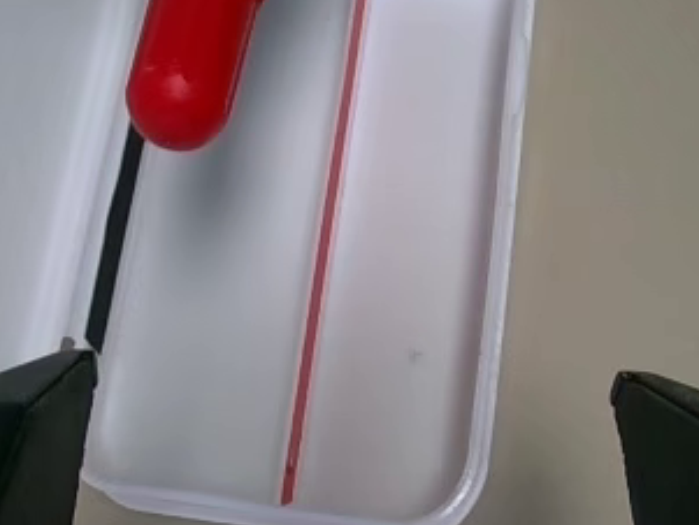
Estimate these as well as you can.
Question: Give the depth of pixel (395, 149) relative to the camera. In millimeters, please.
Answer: 207

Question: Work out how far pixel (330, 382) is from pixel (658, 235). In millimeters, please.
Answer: 74

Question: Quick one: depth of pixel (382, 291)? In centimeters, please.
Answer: 19

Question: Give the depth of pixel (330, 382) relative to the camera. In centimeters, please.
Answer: 19

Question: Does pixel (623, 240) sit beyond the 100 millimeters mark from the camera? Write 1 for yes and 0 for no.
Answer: 1

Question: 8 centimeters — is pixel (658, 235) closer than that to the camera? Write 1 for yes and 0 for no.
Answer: 0

